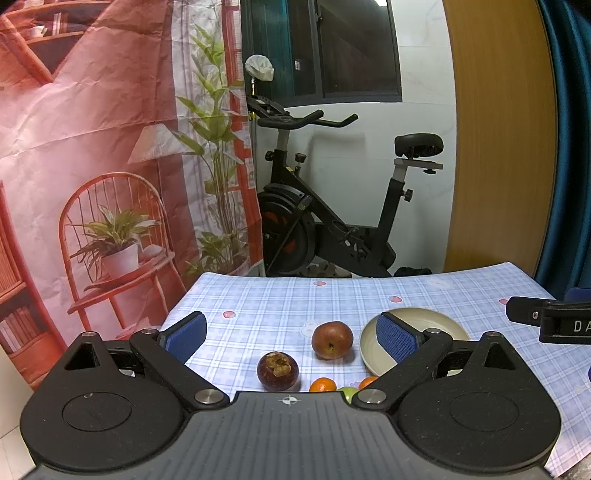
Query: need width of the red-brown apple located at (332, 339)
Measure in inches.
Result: It's about 2.6 in across.
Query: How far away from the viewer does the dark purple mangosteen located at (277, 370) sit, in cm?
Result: That's 34.1 cm.
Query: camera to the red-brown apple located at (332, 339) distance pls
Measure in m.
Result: Estimated at 0.391 m.
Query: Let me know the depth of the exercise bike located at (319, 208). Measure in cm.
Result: Maybe 128.3 cm.
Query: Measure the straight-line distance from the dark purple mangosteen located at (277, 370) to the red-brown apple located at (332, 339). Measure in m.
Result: 0.097 m
